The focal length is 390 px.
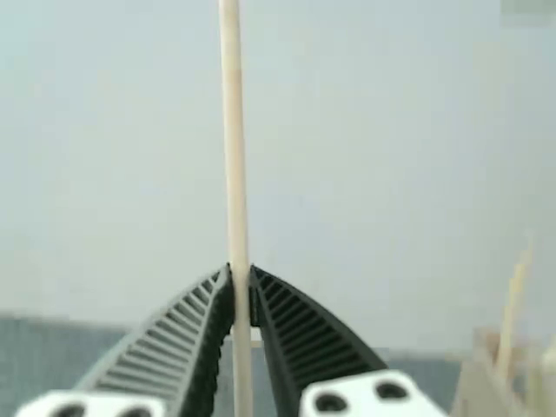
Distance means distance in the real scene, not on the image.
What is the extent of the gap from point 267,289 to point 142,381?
0.043 m

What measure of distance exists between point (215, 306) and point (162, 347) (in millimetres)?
21

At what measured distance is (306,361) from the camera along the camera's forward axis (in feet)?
0.275

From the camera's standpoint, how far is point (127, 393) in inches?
2.94

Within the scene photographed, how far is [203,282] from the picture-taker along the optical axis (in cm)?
11.6

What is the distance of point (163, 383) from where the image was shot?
7.9cm

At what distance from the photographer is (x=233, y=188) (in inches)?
5.01

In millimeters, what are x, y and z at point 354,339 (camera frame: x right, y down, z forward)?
(19, 30, 89)

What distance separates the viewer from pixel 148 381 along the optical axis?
7.9 cm

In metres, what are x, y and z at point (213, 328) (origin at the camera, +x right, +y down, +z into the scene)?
(-0.015, 0.031, 0.101)

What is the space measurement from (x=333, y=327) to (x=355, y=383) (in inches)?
0.79

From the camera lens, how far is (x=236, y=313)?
12.9 cm

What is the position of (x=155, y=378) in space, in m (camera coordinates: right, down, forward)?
(-0.023, 0.034, 0.080)

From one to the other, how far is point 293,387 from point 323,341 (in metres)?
0.014

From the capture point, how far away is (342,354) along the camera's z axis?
0.085m

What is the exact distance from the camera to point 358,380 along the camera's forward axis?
7.4 cm
